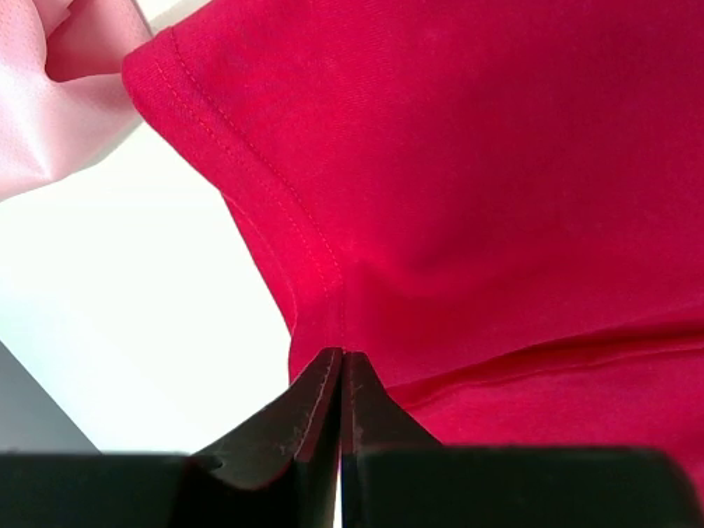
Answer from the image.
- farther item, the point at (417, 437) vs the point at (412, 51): point at (412, 51)
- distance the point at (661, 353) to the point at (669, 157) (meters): 0.06
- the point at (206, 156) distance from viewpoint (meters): 0.16
